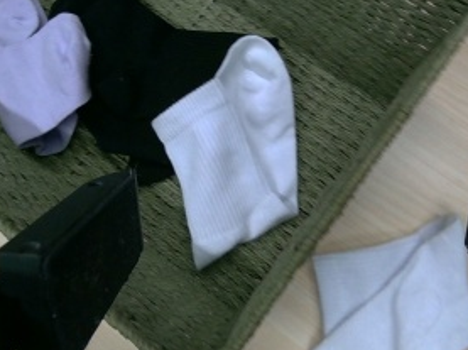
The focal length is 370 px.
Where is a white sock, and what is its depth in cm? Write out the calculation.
Pixel: (225, 129)
Endpoints: (174, 167), (292, 131)
Span in the image = √((292 - 174)² + (167 - 131)²) = 123 px
Actual span ≈ 9.7 cm
Depth = focal length · actual span / span in the image = 370 · 9.7 / 123 = 29.2 cm
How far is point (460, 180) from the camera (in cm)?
30.0
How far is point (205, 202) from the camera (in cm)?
27.3
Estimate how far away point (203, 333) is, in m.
0.222
